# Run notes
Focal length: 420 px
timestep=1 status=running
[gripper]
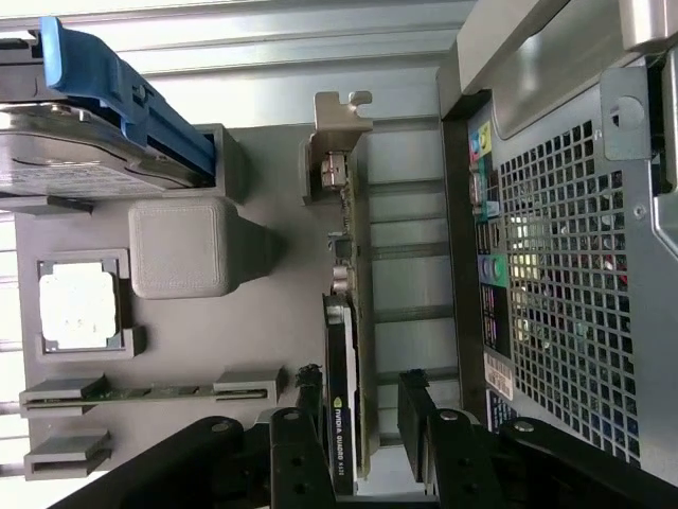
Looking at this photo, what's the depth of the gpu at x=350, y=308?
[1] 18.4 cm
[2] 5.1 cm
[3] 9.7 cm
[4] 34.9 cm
1
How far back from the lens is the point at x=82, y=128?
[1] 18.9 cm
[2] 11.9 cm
2
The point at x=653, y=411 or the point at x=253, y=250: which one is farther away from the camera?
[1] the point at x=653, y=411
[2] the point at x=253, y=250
2
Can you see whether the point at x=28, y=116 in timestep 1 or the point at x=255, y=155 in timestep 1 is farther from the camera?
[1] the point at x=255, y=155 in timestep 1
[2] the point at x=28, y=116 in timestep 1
1
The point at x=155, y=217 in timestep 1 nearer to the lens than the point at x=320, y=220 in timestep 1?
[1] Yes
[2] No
1
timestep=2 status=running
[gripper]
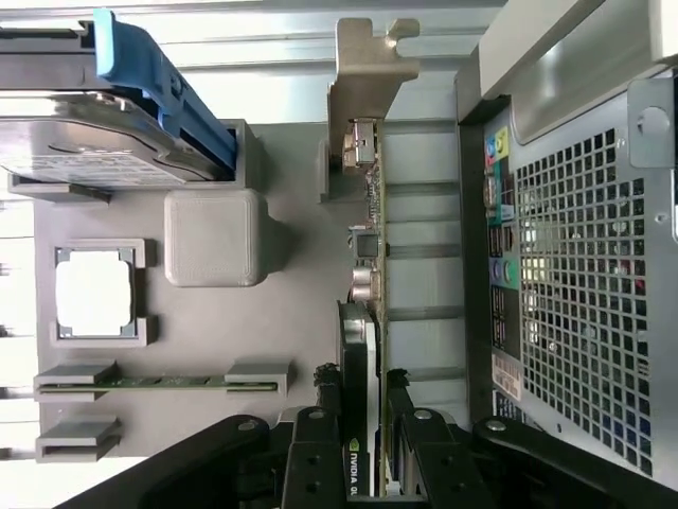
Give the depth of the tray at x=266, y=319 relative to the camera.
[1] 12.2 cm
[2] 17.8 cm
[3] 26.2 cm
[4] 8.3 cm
3
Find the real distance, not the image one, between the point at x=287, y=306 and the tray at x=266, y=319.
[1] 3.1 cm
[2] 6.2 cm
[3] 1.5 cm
3
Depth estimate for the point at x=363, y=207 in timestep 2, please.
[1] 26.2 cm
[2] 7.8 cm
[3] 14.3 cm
1
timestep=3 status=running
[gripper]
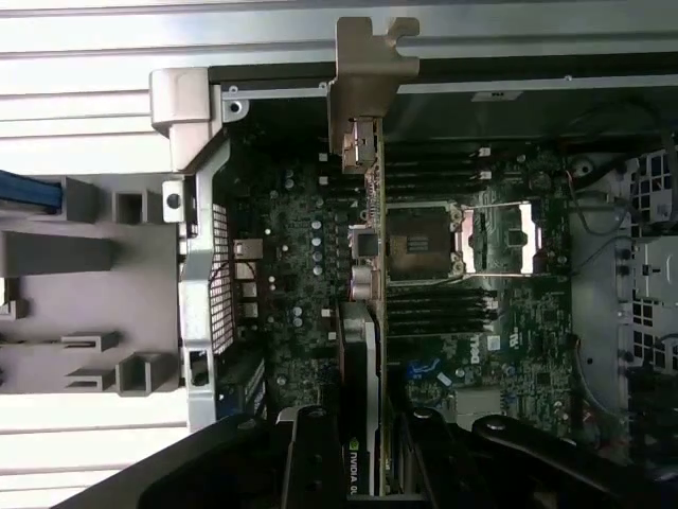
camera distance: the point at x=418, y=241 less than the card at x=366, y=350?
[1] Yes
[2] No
2
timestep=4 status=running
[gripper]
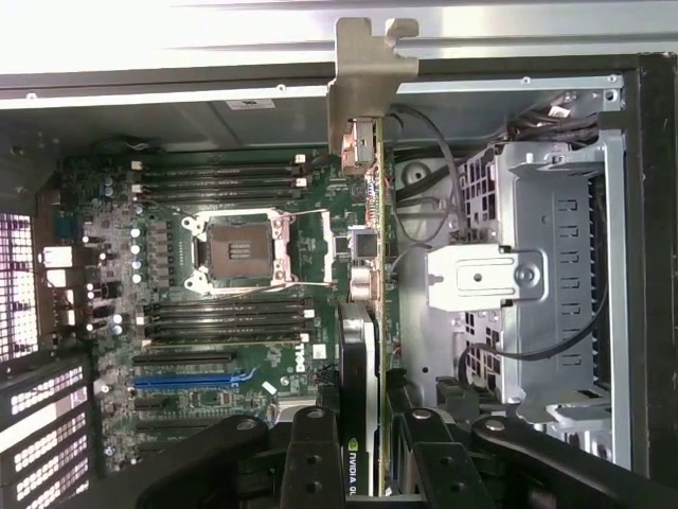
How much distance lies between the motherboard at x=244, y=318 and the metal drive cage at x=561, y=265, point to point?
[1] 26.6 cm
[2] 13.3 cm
1
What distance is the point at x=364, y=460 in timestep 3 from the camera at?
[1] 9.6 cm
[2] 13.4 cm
2
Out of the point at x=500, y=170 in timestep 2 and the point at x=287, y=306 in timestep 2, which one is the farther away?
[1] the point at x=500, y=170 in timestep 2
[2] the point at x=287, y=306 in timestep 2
2
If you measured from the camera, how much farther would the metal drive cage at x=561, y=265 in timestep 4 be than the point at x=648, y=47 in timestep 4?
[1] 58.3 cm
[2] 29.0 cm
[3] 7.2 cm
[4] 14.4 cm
3
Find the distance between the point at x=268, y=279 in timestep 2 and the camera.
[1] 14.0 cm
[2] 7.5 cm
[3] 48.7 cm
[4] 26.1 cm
4
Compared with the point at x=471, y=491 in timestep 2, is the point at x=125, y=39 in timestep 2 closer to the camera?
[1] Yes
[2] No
2
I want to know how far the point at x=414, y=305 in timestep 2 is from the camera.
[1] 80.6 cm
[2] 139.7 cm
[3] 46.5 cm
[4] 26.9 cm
4
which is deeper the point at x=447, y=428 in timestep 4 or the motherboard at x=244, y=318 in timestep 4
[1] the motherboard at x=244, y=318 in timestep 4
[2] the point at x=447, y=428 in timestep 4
1
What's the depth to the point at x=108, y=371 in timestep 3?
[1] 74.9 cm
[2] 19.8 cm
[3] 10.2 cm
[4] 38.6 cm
4
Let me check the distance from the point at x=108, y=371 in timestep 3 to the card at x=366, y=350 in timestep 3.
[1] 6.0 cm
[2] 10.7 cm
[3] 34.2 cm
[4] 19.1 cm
3
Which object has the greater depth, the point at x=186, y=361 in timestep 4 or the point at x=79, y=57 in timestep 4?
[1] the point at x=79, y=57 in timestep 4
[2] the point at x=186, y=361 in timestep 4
2
